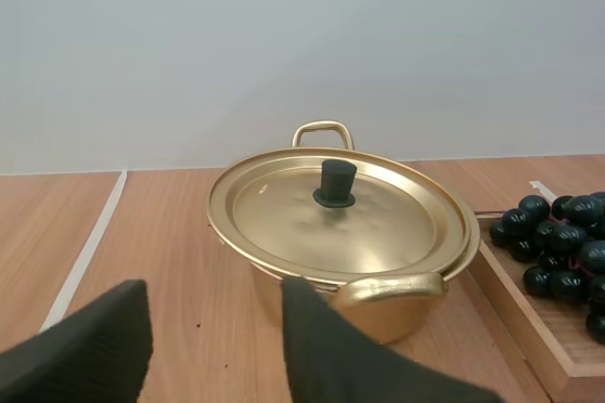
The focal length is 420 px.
- Does the black knob measure less than 0.93 cm from side to side?
- nope
- Please estimate the real-world length of the black knob, taking its longest visible dimension.
- 3.2 cm
- Report the depth value at the black knob.
- 26.7 cm
